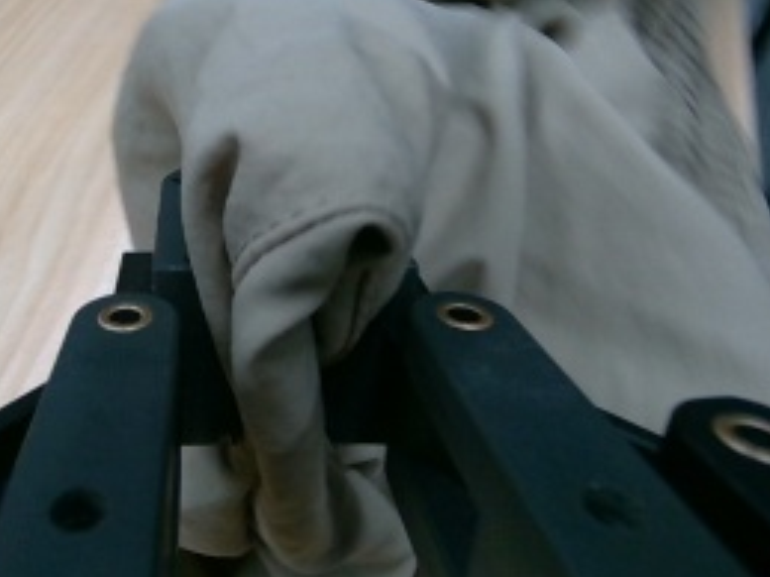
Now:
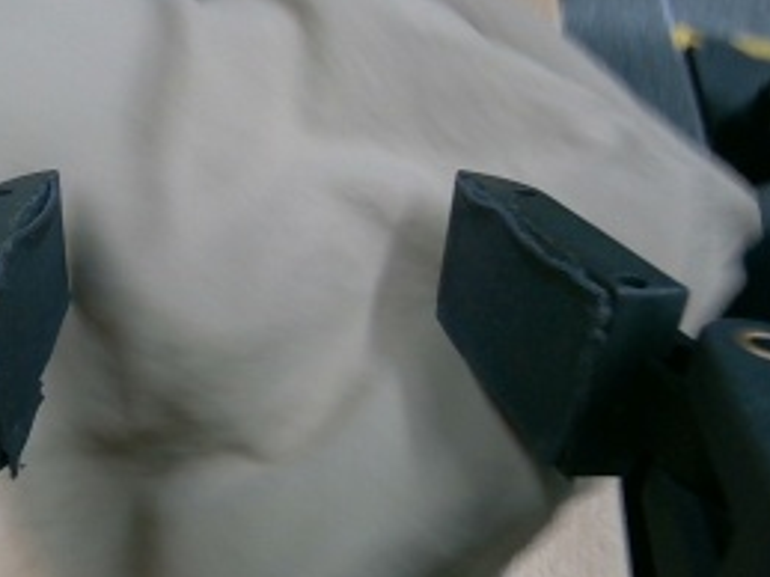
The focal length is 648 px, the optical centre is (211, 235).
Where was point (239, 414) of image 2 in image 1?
hidden
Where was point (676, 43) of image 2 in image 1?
out of view
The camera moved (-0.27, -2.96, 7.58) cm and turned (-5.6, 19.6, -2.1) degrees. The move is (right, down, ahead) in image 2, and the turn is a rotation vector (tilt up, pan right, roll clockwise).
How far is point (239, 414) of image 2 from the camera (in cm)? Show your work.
Same point in image 1: hidden, so can't triangulate
Depth by eye ≈ 12.6 cm
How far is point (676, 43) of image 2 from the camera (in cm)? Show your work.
Same point in image 1: out of view, so can't triangulate
Depth by eye ≈ 108.4 cm
